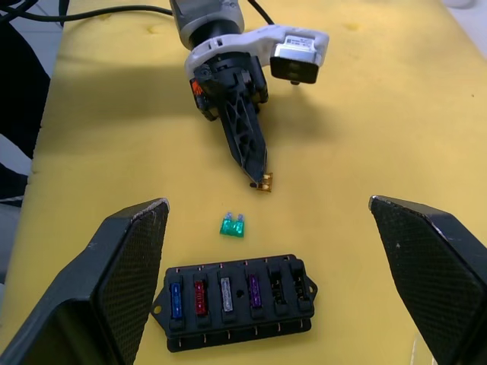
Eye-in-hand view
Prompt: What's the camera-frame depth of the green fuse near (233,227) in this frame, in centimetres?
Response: 23

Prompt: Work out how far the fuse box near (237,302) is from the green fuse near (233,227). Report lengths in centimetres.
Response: 6

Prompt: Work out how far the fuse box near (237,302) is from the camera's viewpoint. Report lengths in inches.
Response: 7

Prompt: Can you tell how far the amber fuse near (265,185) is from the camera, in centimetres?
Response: 25

